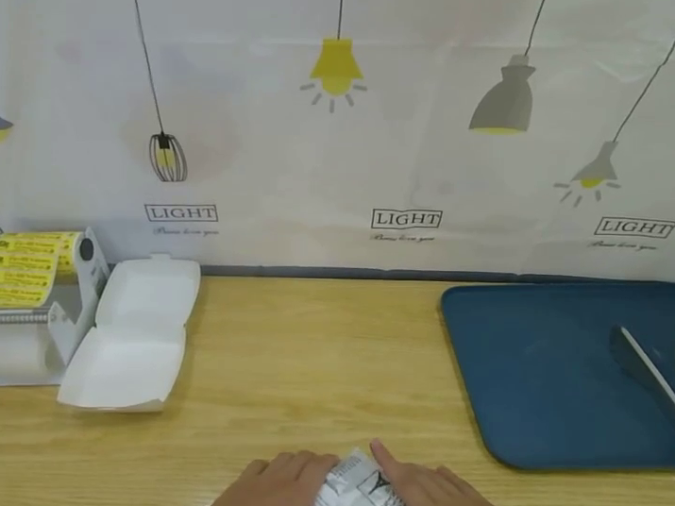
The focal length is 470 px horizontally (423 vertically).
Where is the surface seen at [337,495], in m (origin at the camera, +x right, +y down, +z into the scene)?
(-0.001, 0.233, 0.412)

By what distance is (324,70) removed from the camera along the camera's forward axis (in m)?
0.48

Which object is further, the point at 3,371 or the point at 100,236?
the point at 100,236

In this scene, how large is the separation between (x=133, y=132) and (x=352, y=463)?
1.462ft

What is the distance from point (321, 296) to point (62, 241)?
33.8cm

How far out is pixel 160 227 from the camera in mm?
625

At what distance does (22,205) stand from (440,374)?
0.56 m

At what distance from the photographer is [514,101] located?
51.6cm

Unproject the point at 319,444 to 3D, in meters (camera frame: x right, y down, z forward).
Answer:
(-0.020, 0.223, 0.498)

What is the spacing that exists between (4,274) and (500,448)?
1.940ft

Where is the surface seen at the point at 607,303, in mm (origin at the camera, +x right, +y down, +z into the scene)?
(367, 77, 674)

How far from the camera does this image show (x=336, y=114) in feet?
1.70

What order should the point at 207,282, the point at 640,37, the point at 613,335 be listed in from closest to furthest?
1. the point at 640,37
2. the point at 613,335
3. the point at 207,282

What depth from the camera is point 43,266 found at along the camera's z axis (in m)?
0.54

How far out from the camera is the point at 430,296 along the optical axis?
0.67 m

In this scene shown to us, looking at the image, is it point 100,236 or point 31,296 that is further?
point 100,236

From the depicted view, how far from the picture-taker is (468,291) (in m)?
0.68

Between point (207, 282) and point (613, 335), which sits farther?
point (207, 282)

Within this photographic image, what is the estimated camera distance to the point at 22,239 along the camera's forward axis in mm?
546

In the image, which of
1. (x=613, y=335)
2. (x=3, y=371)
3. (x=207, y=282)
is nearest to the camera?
(x=3, y=371)

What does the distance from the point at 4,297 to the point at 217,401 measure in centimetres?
27.5

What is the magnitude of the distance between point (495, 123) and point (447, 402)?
351mm

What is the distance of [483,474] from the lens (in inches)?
19.15
